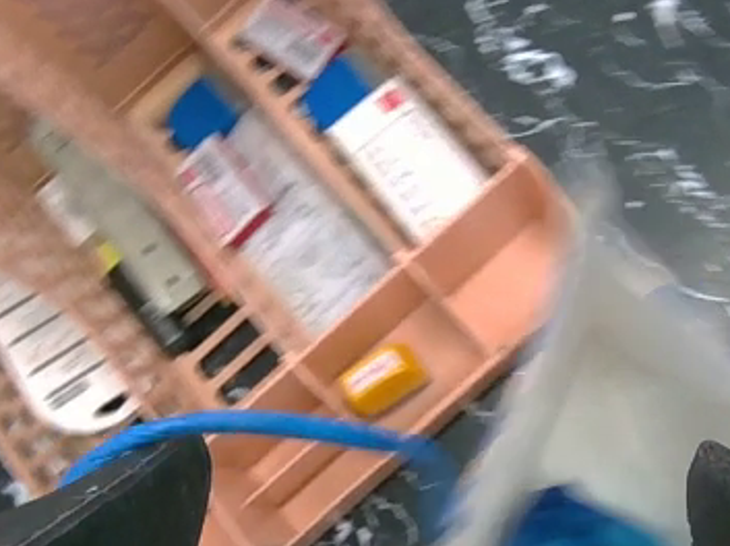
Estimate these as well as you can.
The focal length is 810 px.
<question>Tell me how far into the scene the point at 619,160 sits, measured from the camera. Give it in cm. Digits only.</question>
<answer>49.7</answer>
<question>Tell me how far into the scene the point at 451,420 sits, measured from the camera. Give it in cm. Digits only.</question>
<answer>47.9</answer>
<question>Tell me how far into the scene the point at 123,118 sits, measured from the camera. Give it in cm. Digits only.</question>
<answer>58.5</answer>
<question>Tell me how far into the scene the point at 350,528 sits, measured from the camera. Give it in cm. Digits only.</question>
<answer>48.6</answer>
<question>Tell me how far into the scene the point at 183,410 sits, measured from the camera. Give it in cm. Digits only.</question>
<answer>51.5</answer>
